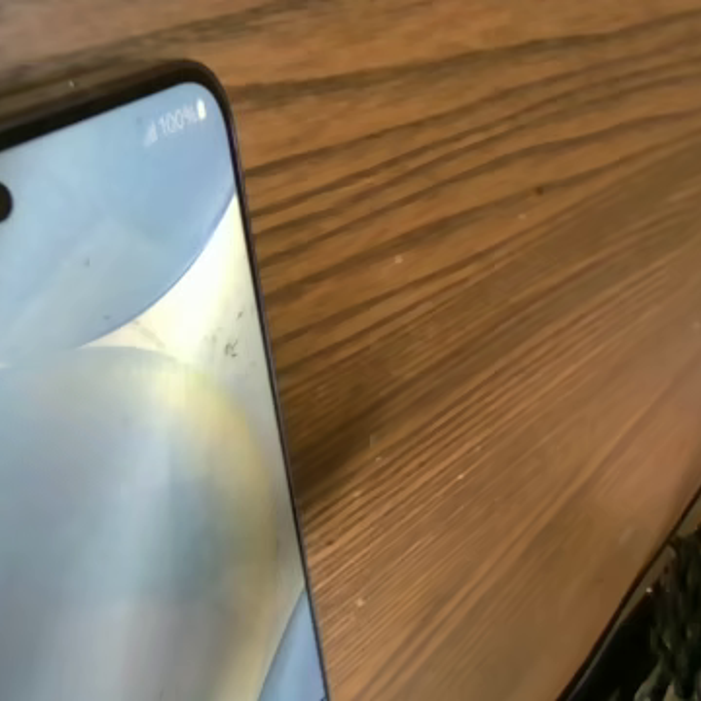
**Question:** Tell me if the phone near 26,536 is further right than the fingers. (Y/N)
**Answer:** N.

